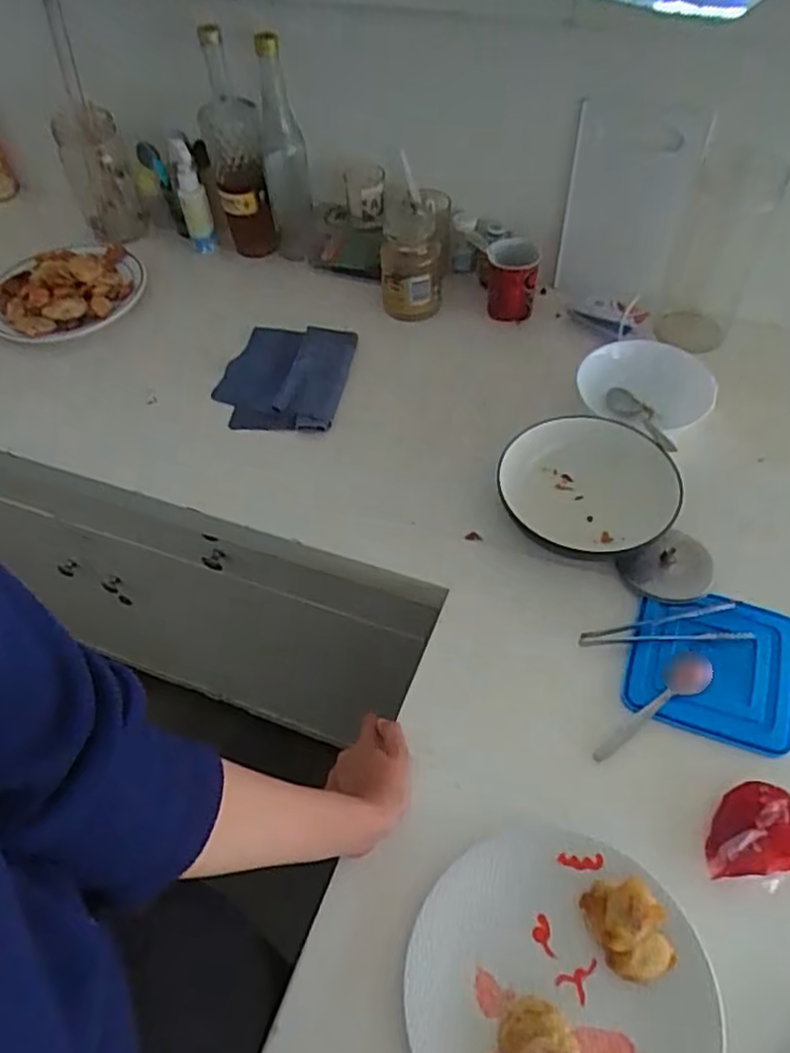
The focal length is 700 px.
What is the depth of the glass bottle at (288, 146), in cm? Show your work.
Edges: (269, 31), (298, 261)
Real span ≈ 29.9 cm
Span in pixels = sqrt((298 - 269)^2 + (261 - 31)^2) = 232 px
Distance = focal length * real span / span in pixels = 700 * 29.9 / 232 = 90.2 cm
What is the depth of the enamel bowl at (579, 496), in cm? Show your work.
Edges: (497, 487), (684, 487)
Real span ≈ 18.8 cm
Span in pixels = 684 - 497 = 187 px
Distance = focal length * real span / span in pixels = 700 * 18.8 / 187 = 70.4 cm
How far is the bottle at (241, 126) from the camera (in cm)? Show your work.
Edges: (213, 24), (248, 257)
Real span ≈ 30.3 cm
Span in pixels = sqrt((248 - 213)^2 + (257 - 24)^2) = 236 px
Distance = focal length * real span / span in pixels = 700 * 30.3 / 236 = 89.9 cm
